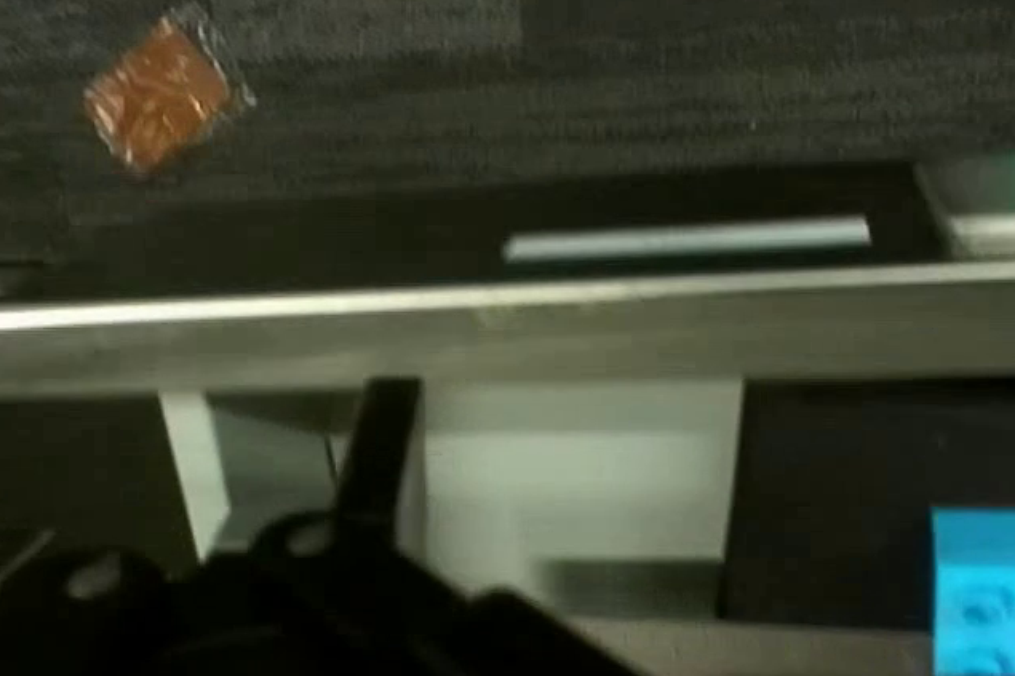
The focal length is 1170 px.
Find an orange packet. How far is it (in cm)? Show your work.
Position in the image: (163, 95)
Edges: (131, 46), (201, 143)
Span in pixels = √((201 - 131)² + (143 - 46)²) = 120 px
True span ≈ 11.3 cm
Depth = focal length × true span / span in pixels = 1170 × 11.3 / 120 = 110.2 cm
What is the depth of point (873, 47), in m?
1.007
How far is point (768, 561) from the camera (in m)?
0.267
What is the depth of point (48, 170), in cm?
120.6
